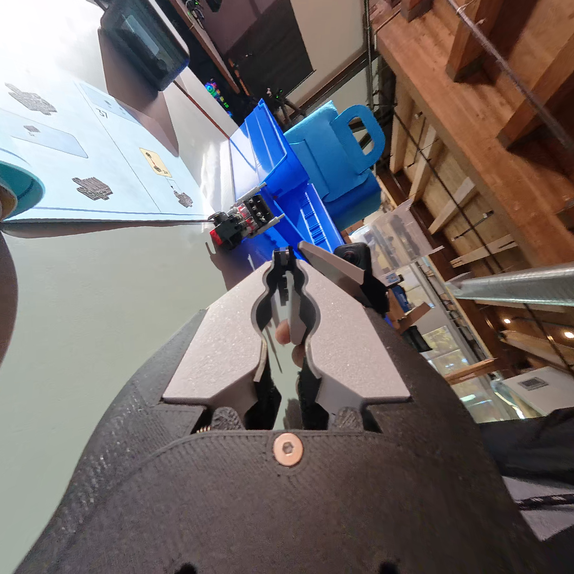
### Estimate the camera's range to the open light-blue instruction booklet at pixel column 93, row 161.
16.2 centimeters

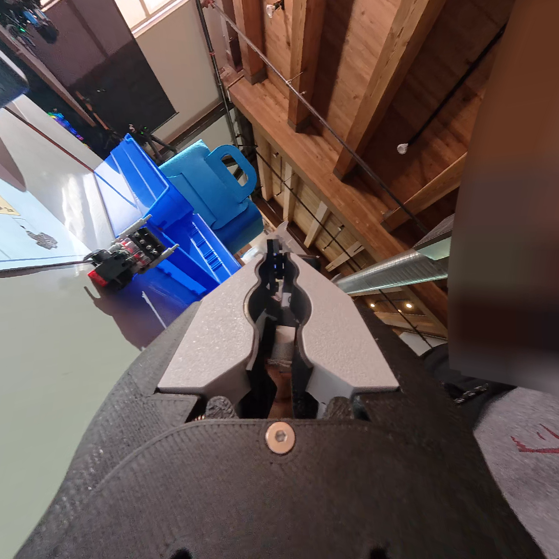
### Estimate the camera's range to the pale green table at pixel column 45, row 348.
12.9 centimeters

